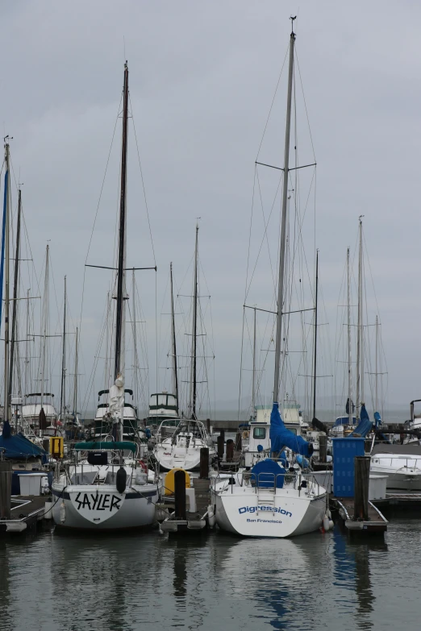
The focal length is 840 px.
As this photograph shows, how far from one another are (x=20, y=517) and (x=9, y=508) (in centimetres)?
51

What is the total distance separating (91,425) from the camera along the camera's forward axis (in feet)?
159

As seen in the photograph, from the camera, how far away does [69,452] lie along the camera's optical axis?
30172mm

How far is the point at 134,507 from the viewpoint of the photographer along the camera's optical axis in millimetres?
21359

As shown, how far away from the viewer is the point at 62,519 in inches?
850

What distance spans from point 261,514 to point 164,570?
3.42 metres

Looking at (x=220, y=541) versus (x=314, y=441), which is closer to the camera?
(x=220, y=541)

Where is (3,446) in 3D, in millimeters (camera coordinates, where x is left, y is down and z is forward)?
(6855, 4329, 27719)

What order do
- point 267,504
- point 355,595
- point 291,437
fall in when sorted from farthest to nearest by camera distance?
point 291,437
point 267,504
point 355,595

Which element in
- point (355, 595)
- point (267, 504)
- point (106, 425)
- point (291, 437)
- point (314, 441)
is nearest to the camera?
point (355, 595)

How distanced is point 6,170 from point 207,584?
66.8ft

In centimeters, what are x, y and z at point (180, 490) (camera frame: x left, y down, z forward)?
(78, 452, 2159)

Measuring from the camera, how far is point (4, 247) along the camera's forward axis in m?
31.3

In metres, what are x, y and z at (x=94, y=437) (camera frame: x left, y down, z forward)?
(4.79, 5.04, 34.59)

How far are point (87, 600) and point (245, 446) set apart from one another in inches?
929

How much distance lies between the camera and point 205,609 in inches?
587

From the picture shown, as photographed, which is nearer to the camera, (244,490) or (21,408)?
(244,490)

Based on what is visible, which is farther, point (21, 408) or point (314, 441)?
point (314, 441)

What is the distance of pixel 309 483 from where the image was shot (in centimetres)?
2208

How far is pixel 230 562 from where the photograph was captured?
1842cm

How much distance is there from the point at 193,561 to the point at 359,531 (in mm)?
5167

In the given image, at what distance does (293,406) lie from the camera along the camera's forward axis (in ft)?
131

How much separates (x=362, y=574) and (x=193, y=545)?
15.7 ft
